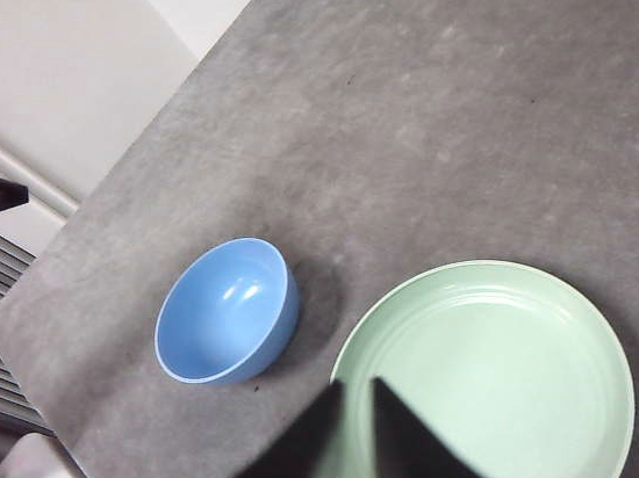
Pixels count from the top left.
What's the remaining forward stroke to the bowl located at (224, 311)? Roughly is fine.
346 millimeters
Please report the left/right offset of the bowl located at (224, 311) from the gripper. Roughly is fine.
Left by 124 millimeters
